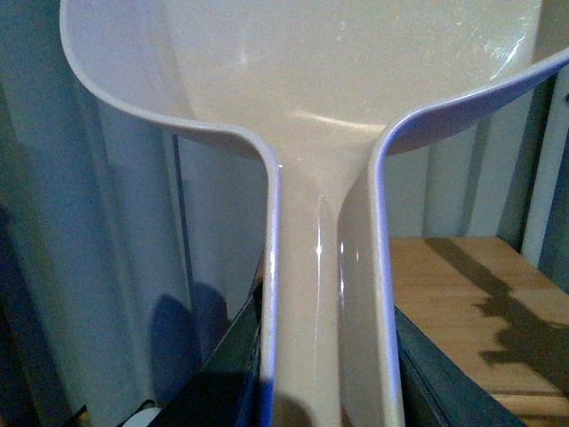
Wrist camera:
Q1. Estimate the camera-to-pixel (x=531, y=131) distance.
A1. 0.648 meters.

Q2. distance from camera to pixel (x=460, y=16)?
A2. 0.163 meters.

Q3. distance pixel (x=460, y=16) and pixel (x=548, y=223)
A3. 0.658 meters.

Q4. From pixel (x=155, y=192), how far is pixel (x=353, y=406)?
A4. 0.652 meters.

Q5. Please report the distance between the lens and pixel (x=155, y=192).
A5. 0.669 meters.

